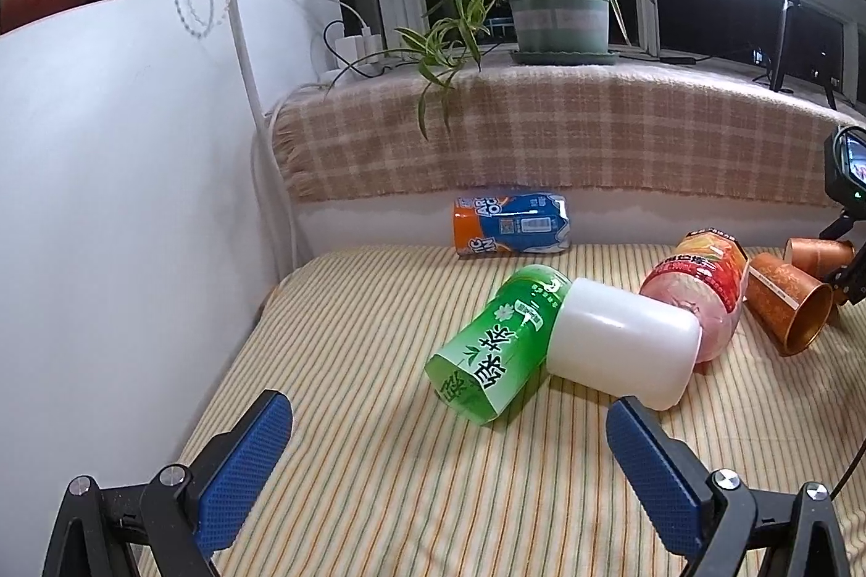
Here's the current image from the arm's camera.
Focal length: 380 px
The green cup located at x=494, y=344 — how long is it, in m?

Roughly 0.12 meters.

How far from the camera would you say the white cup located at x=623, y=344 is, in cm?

Roughly 22 centimeters.

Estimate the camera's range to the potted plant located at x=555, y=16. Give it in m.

Roughly 0.36 meters.

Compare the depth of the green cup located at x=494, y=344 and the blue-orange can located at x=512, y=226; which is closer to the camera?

The green cup.

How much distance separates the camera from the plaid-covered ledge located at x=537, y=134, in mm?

Roughly 368 millimeters.

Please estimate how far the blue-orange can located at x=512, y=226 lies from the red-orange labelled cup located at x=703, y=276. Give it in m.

Roughly 0.21 meters.

